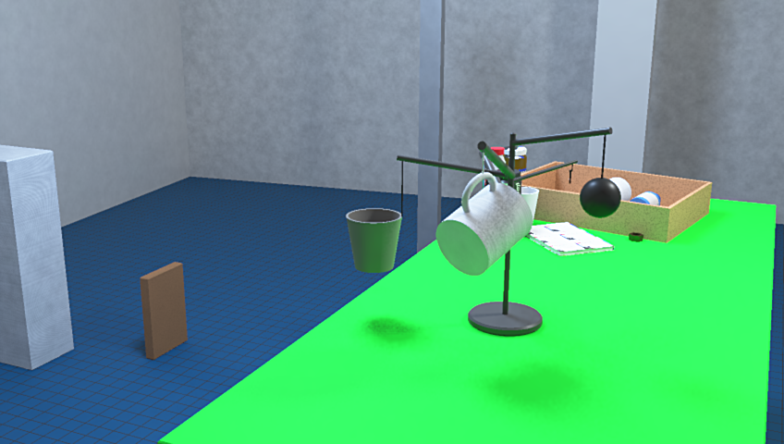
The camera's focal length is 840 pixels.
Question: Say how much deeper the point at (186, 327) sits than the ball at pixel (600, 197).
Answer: 5.7 feet

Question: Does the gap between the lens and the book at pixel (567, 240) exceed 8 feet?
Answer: no

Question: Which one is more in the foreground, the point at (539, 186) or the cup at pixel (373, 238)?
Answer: the cup at pixel (373, 238)

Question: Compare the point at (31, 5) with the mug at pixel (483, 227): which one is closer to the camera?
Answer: the mug at pixel (483, 227)

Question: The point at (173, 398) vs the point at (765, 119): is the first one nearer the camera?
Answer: yes

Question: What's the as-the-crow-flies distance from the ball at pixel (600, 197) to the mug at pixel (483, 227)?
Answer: 0.6 feet

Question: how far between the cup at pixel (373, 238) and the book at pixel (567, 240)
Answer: 2.0 feet

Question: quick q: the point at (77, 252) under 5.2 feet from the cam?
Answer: no

